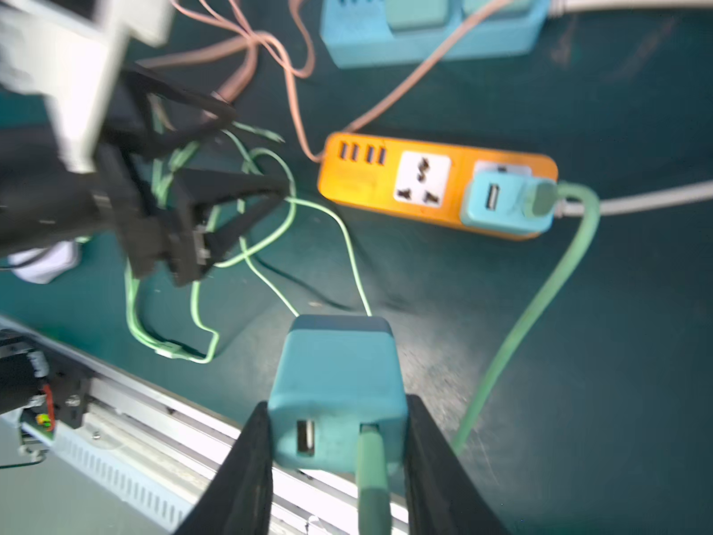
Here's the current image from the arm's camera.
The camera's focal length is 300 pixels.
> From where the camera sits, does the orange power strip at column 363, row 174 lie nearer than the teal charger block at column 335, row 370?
no
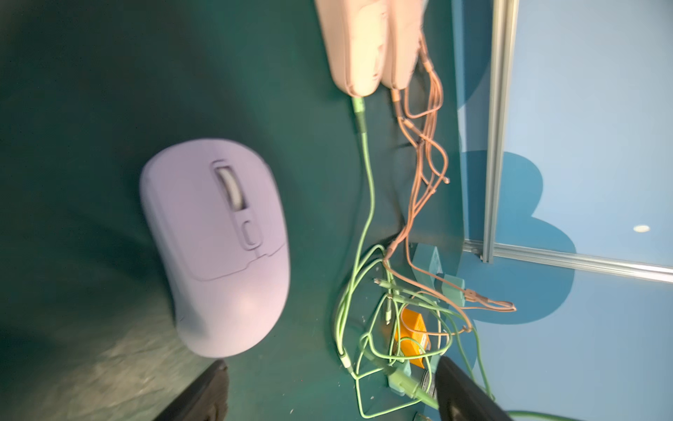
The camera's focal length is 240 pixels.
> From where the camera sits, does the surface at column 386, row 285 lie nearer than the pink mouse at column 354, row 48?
no
